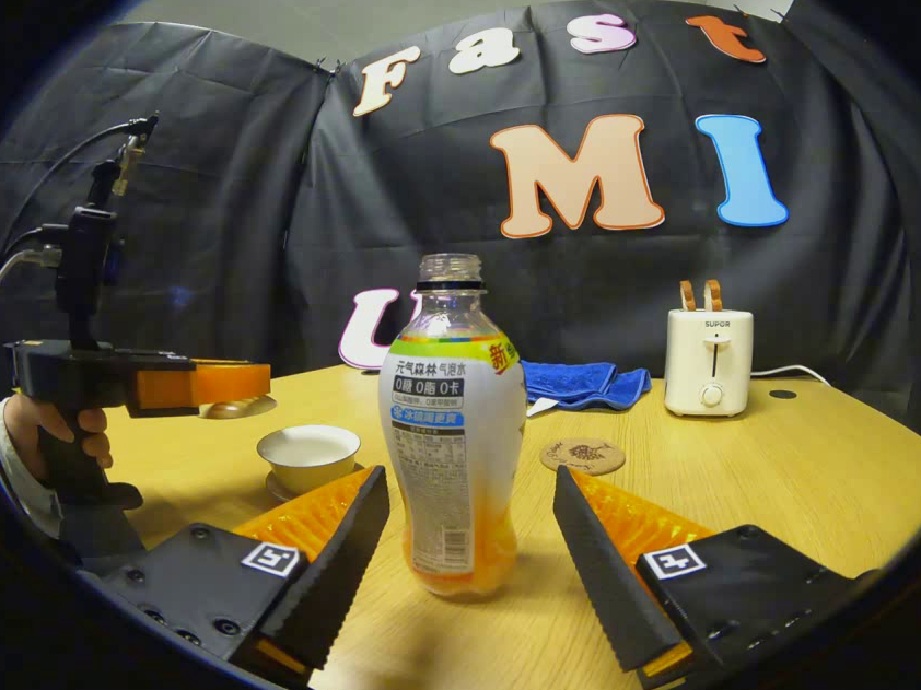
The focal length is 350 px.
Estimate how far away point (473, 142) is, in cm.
85.6
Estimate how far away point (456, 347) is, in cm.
14.1
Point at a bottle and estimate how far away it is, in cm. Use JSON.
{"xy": [451, 369], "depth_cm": 13.6}
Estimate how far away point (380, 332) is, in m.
1.076
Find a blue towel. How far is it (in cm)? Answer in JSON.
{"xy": [558, 382], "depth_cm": 66.2}
